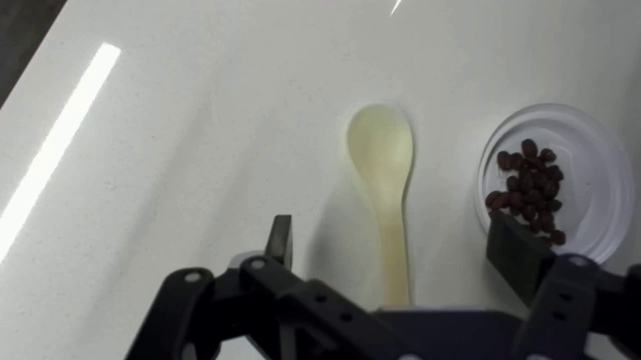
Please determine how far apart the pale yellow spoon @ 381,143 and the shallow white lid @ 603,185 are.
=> Approx. 0.134 m
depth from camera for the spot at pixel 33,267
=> Approx. 0.171 m
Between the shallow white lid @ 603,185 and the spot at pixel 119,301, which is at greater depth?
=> The shallow white lid @ 603,185
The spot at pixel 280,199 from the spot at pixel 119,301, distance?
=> Approx. 0.090 m
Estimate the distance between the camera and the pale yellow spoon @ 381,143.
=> Approx. 0.199 m
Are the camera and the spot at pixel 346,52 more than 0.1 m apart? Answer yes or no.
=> Yes
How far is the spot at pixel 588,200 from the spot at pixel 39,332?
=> Approx. 0.293 m
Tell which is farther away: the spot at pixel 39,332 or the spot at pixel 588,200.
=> The spot at pixel 588,200
